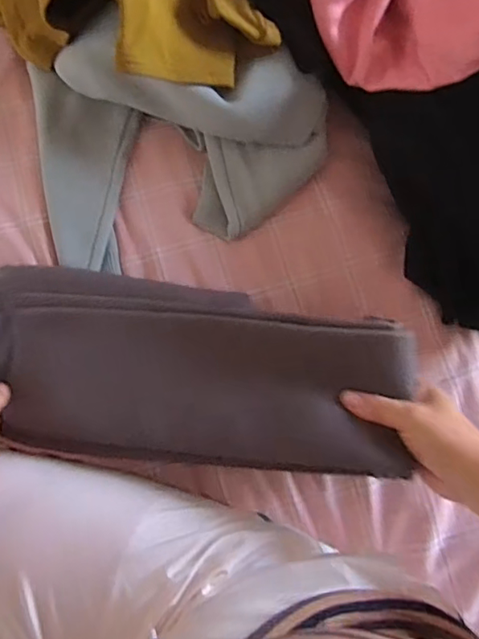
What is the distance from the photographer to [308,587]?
0.442 metres

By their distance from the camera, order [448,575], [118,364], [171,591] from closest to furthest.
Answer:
[171,591] → [118,364] → [448,575]

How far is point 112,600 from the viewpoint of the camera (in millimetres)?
467

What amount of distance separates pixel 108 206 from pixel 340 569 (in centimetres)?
39.7

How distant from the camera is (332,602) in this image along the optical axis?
432 millimetres

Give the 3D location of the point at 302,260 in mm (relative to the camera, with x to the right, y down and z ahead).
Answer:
(64, -69, 584)

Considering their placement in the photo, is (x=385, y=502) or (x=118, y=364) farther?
(x=385, y=502)

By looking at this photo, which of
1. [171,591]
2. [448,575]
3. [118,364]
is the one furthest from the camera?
[448,575]

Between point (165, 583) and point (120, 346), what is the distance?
19.8 centimetres

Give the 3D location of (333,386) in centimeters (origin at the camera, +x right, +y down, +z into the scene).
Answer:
(8.0, 5.3, 50.9)

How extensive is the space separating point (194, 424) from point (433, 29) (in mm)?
441

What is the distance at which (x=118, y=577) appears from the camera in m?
0.469

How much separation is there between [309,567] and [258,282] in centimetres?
26.4

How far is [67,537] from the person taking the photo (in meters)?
0.474

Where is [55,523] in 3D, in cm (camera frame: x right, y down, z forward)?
(-15.9, 16.7, 47.5)

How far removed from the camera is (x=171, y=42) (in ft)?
1.554

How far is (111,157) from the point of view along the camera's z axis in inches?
22.64

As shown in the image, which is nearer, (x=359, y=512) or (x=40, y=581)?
(x=40, y=581)

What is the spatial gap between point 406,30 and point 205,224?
29.6cm

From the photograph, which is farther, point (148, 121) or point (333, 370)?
point (148, 121)

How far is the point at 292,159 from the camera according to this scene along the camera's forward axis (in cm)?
57.8

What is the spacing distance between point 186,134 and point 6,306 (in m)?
0.274

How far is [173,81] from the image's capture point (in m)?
0.486
